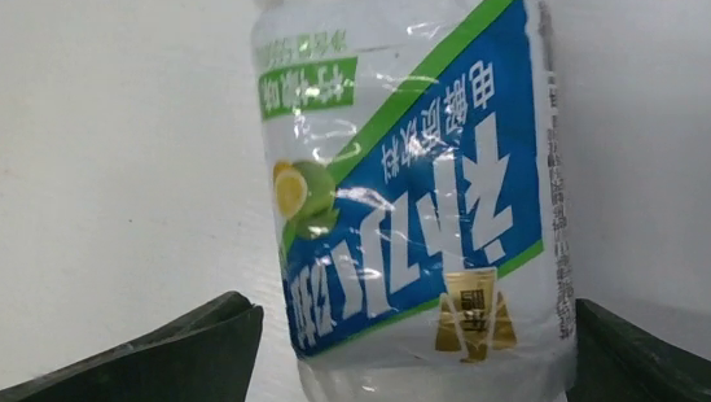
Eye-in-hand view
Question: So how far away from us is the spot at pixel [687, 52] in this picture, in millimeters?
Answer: The camera is 140 millimeters from the spot at pixel [687, 52].

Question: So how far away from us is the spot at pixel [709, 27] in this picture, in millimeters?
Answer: The camera is 138 millimeters from the spot at pixel [709, 27].

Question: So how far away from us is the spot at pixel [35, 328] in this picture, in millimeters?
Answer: The camera is 223 millimeters from the spot at pixel [35, 328].

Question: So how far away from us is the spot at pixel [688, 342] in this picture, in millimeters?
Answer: The camera is 143 millimeters from the spot at pixel [688, 342].

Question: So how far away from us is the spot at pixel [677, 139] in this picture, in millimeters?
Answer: The camera is 142 millimeters from the spot at pixel [677, 139].

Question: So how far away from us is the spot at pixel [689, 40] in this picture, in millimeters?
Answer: The camera is 139 millimeters from the spot at pixel [689, 40].

